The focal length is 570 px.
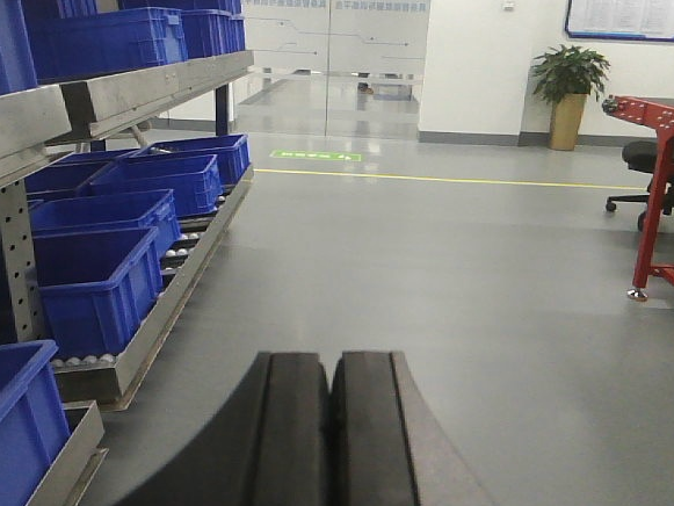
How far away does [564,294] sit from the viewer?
7.898ft

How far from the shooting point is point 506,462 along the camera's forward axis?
1495mm

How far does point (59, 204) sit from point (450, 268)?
1.652 meters

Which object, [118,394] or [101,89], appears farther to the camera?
[118,394]

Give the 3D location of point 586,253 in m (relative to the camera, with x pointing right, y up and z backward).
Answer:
(1.221, -0.001, -2.841)

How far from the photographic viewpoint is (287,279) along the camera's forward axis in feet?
7.990

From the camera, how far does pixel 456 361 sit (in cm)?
190.7

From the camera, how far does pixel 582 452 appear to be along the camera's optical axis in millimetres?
1542

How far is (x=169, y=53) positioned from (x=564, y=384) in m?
1.552

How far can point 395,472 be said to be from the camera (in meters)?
0.085

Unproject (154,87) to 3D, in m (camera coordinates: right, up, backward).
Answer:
(-0.421, 0.383, -1.294)

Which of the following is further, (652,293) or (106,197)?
(652,293)

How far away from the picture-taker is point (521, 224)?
3212 millimetres

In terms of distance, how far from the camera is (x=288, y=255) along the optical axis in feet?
8.755

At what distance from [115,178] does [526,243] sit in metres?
1.999

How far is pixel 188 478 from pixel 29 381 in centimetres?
89.7

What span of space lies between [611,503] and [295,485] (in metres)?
1.559

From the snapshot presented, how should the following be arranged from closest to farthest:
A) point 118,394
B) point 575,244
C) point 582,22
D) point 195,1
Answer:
point 118,394
point 195,1
point 575,244
point 582,22

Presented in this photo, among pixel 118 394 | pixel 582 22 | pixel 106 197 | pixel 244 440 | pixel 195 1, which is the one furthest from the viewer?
pixel 582 22

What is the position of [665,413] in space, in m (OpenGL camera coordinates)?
(0.946, -0.462, -1.700)

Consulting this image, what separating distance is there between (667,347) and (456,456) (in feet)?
7.456

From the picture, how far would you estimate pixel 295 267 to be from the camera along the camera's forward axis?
8.387ft
